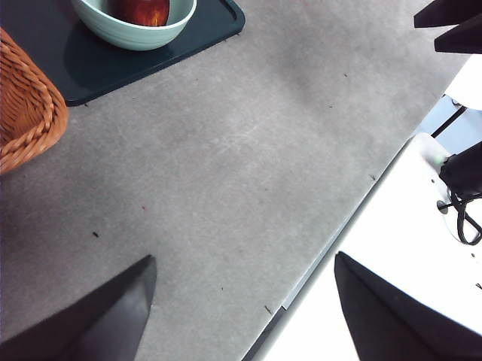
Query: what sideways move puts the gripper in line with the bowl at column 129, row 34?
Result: Probably 0.108 metres left.
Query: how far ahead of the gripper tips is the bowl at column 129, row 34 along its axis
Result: 0.234 metres forward.
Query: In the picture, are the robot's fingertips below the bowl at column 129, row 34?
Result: Yes.
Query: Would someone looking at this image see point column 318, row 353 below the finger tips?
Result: Yes.
